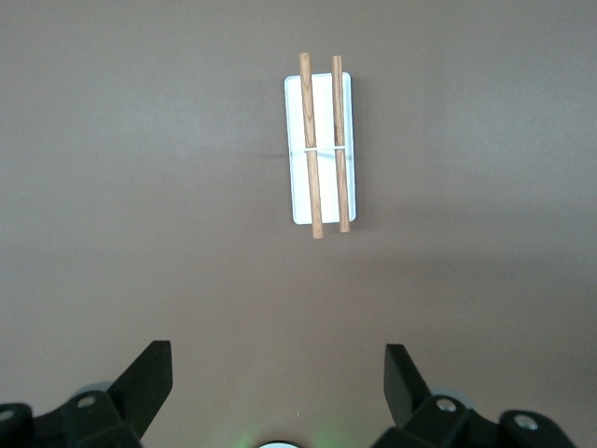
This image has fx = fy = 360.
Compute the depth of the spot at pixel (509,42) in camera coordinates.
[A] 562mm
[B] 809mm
A
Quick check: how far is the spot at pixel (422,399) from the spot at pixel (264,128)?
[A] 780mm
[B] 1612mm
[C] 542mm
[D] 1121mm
C
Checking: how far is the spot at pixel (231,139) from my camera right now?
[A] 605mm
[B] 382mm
A
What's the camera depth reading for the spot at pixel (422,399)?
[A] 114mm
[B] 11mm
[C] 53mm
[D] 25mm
A
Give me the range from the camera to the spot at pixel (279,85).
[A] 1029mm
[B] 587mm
B
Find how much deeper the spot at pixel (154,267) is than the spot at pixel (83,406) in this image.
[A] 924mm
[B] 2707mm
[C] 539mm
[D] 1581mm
C
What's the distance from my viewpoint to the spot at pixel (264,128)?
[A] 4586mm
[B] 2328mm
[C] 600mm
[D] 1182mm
C
